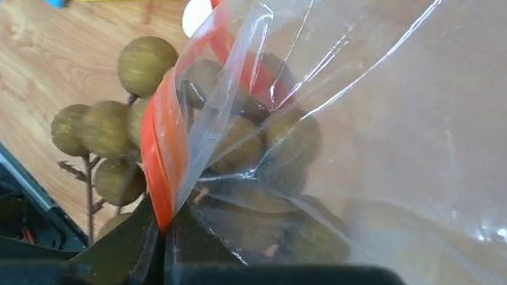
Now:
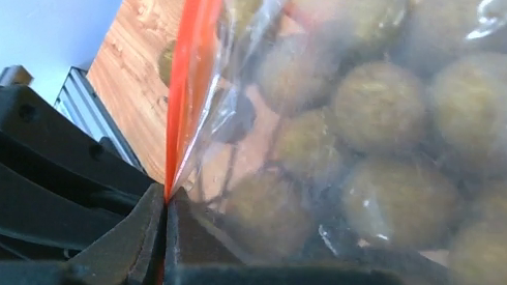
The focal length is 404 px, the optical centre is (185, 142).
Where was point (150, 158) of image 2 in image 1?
[47, 175]
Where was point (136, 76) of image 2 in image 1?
[19, 95]
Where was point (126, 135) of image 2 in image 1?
[19, 157]
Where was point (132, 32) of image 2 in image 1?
[9, 52]
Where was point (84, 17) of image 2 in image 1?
out of view
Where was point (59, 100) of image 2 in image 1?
out of view
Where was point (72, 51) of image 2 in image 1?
out of view
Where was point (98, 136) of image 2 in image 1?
out of view
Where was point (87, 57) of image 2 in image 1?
out of view
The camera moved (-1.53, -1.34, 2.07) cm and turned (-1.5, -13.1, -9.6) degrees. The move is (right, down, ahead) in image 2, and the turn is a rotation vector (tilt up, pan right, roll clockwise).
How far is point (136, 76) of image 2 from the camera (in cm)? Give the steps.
Same point in image 1: (19, 95)
Lens distortion: small
With the camera's turn undone = (19, 95) rotated by (1.5, 13.1, 9.6) degrees = (129, 69)
Shift in x = 129 − 136 = -7 px, too small to triangulate
Depth by eye ≈ 63.0 cm
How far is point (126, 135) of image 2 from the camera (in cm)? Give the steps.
Same point in image 1: (19, 157)
Lens distortion: small
With the camera's turn undone = (19, 157) rotated by (1.5, 13.1, 9.6) degrees = (120, 127)
Shift in y = 127 − 135 = -8 px, too small to triangulate
Depth by eye ≈ 62.7 cm
